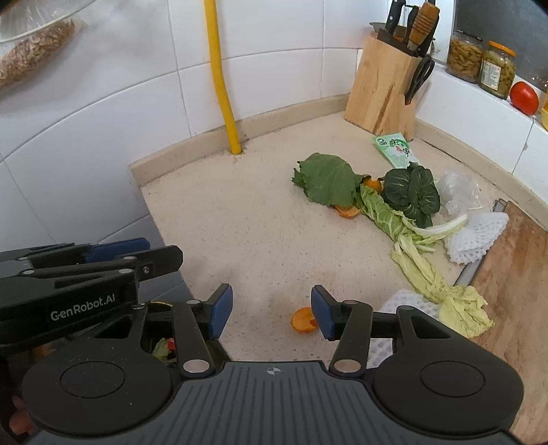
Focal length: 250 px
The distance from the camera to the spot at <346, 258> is 28.5 cm.
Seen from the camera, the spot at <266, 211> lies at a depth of 34.3 cm.
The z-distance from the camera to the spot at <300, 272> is 27.5 cm.
